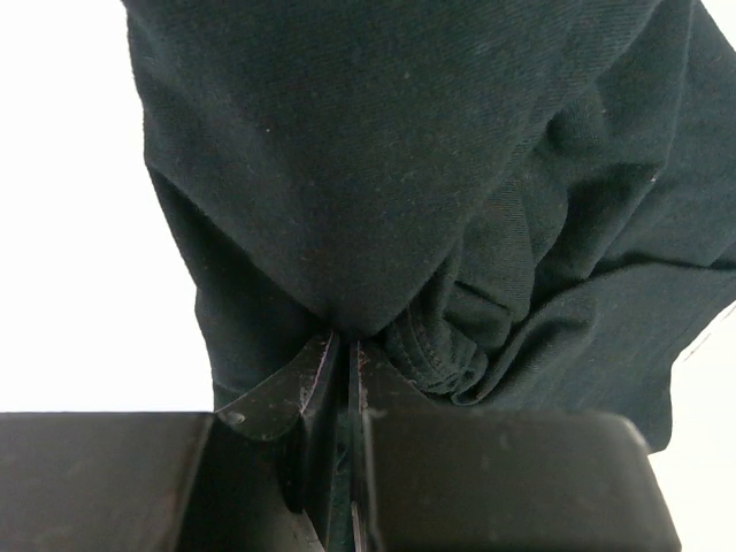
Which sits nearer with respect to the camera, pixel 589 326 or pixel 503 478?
pixel 503 478

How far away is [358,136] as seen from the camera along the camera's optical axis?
8.4cm

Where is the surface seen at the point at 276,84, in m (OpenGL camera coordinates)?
(-0.015, 0.034, -0.076)

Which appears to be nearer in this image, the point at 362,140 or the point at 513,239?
the point at 362,140

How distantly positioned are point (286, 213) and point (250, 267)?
29mm

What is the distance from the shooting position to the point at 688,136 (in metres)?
0.164

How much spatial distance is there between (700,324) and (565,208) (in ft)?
0.511

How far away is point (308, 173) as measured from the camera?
0.291 feet

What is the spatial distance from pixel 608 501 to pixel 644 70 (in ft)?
0.488

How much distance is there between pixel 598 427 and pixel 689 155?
0.601ft

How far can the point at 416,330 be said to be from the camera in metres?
0.130

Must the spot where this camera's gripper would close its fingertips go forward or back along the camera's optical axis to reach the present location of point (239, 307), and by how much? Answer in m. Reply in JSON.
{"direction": "back", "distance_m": 0.027}

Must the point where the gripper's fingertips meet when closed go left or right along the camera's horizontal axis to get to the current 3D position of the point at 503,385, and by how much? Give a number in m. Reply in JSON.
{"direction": "right", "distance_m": 0.063}

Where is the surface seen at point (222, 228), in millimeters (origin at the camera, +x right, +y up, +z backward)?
(-34, 13, -109)

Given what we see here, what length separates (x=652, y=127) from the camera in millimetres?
145

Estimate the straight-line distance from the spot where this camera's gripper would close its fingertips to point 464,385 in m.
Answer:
0.048

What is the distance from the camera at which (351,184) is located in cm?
9.1

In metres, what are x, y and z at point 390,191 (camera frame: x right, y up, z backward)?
(0.006, 0.019, -0.094)

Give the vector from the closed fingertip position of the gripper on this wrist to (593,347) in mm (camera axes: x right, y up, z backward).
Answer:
(116, -14, -64)

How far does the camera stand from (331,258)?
4.11 inches

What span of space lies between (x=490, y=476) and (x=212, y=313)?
10.4 cm

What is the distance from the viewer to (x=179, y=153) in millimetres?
94

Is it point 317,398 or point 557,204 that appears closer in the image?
point 317,398

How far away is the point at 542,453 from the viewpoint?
0.107ft

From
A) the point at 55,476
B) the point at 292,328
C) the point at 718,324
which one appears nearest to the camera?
the point at 55,476

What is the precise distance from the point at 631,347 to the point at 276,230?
0.209 m

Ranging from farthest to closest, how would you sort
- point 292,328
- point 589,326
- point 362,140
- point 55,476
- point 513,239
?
point 589,326, point 513,239, point 292,328, point 362,140, point 55,476
